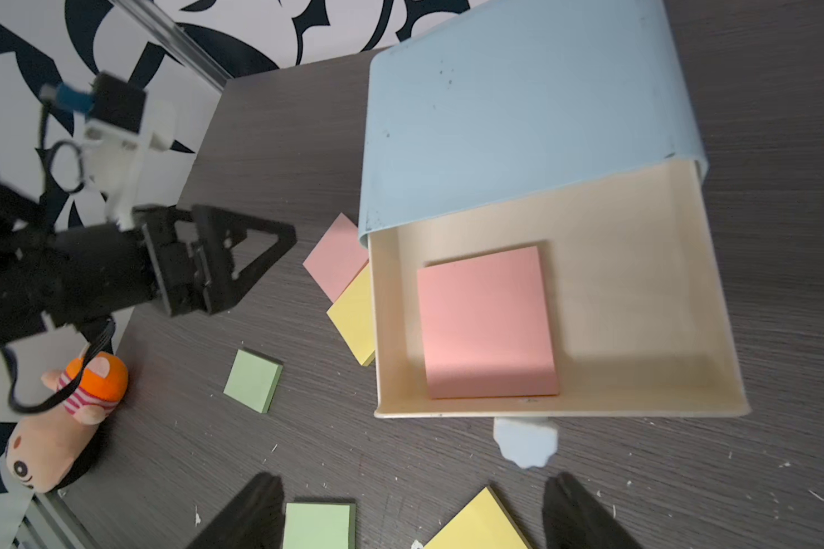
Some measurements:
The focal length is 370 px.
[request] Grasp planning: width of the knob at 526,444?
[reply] Around 2.8 centimetres
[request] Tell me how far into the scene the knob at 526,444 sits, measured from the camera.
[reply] Around 17.8 centimetres
